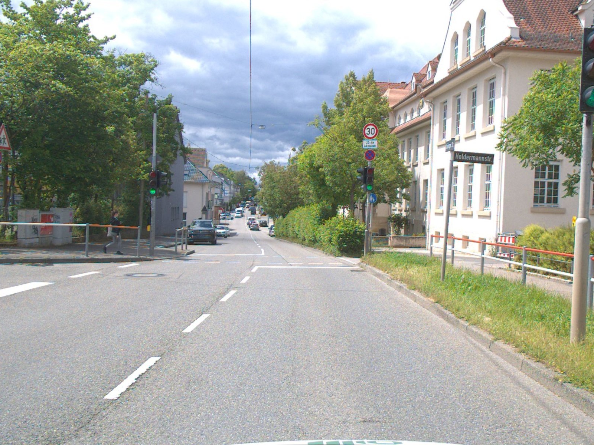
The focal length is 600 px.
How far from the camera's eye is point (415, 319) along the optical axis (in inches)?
366

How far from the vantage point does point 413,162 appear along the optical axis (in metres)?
55.5

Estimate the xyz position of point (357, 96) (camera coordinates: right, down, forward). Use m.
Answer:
(5.04, -9.98, 49.56)

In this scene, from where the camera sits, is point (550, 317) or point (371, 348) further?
point (550, 317)

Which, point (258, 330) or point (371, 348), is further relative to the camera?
point (258, 330)

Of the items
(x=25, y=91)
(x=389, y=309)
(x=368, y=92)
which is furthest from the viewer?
(x=368, y=92)

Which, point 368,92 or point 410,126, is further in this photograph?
point 410,126

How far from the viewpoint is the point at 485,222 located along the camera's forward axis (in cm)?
2943

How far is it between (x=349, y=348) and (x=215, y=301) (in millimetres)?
4501

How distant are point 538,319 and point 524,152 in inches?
348

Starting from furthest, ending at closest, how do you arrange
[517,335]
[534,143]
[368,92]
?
[368,92] > [534,143] > [517,335]

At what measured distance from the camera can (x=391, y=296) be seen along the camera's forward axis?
12099mm

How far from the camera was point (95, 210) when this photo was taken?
1385 inches

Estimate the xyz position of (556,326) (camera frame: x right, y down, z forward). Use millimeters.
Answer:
(3168, 1217, 7192)

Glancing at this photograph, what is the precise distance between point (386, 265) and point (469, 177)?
18.0 m

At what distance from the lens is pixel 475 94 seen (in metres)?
32.1

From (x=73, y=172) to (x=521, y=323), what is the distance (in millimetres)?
22222

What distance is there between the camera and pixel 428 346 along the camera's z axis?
7252mm

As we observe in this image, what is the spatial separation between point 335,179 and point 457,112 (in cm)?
1108

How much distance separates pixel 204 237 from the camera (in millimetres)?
38969

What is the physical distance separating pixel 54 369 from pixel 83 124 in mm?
21237

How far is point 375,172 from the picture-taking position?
2881 centimetres

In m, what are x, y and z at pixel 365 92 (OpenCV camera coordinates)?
(5.63, -10.21, 49.23)
